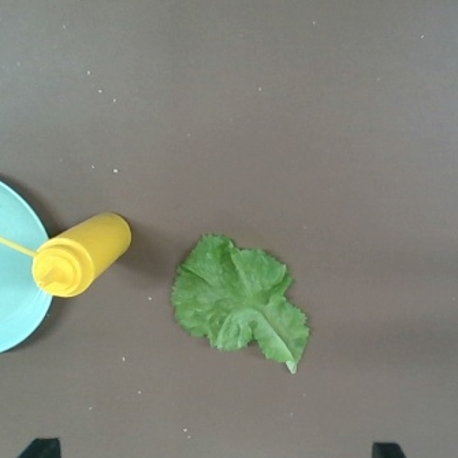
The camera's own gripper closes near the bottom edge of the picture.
the yellow squeeze bottle lateral displacement from the fingertips: 12.6 centimetres to the left
finger-to-green lettuce leaf gap: 38.7 centimetres
remaining fingertip advance to the yellow squeeze bottle: 24.1 centimetres
the yellow squeeze bottle above/below tool axis (wrist cam): 3.5 centimetres up
